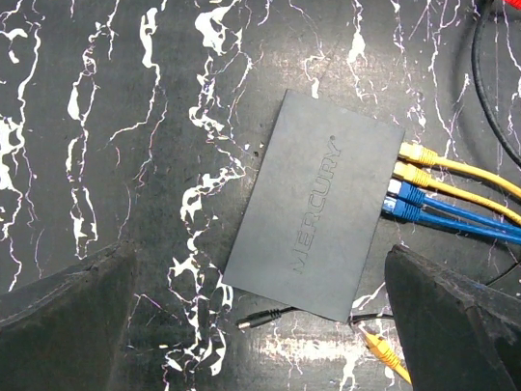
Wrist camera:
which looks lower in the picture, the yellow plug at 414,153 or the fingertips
The fingertips are lower in the picture.
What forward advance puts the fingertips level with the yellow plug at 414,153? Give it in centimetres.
Approximately 16.2 cm.
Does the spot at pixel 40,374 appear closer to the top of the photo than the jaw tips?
No.
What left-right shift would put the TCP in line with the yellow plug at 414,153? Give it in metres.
Approximately 0.121 m right.
